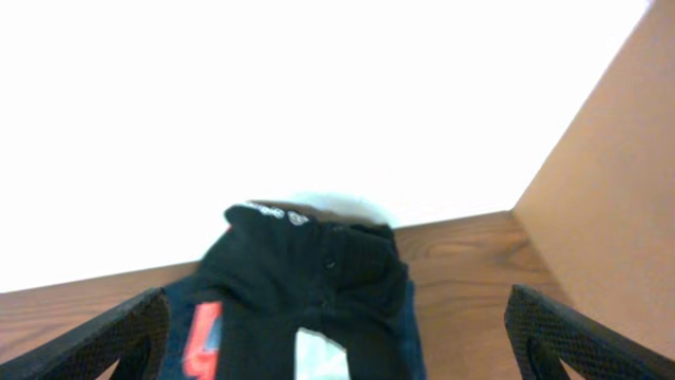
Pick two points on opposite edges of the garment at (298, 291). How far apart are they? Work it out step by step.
Real size: about 23.7 cm
Opposite edges: (193, 291), (404, 291)
Size in pixels = 404 - 193 = 211 px
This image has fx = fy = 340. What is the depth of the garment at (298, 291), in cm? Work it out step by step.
Depth = focal length * real size / size in pixels = 340 * 23.7 / 211 = 38.2 cm
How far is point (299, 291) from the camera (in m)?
0.354
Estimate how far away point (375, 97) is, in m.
0.378
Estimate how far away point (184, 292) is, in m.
0.422
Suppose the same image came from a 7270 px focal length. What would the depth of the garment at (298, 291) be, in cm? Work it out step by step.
Depth = focal length * real size / size in pixels = 7270 * 23.7 / 211 = 816.6 cm
